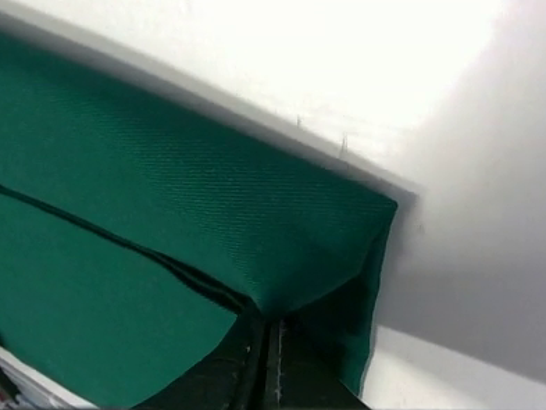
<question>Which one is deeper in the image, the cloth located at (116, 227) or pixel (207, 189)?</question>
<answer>cloth located at (116, 227)</answer>
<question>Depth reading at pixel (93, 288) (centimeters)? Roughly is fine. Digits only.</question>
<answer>21</answer>
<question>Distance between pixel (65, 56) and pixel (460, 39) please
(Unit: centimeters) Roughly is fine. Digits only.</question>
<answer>11</answer>
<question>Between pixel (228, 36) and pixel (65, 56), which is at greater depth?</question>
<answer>pixel (65, 56)</answer>
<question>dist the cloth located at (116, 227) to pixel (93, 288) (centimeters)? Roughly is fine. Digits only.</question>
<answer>5</answer>
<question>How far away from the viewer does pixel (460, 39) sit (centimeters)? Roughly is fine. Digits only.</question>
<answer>9</answer>
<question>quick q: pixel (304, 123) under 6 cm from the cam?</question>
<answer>nope</answer>
